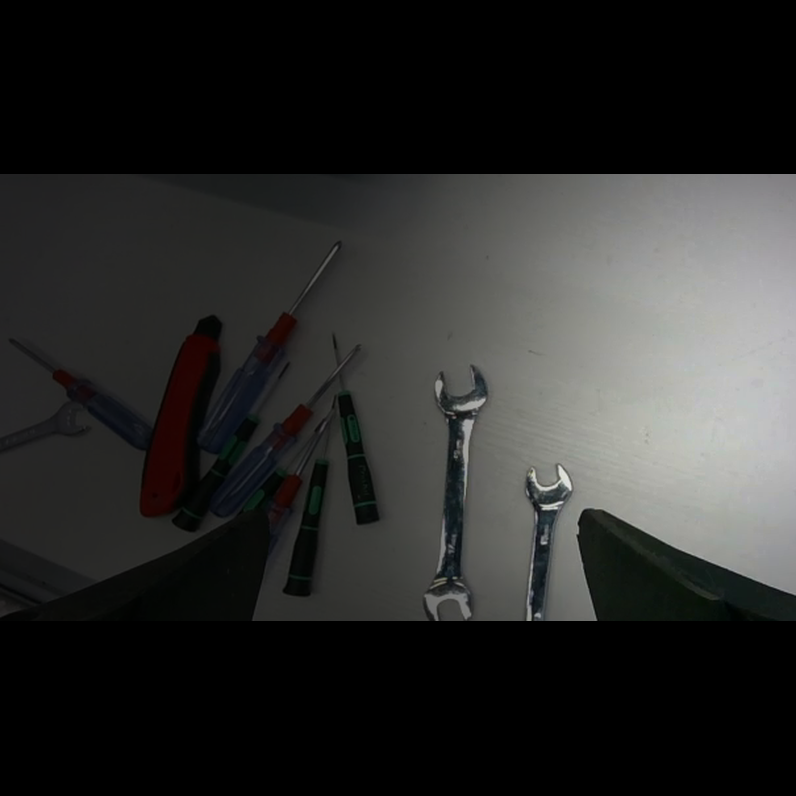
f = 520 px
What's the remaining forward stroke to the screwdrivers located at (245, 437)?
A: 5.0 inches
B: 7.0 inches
B
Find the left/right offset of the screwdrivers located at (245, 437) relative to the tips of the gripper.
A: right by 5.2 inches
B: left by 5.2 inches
B
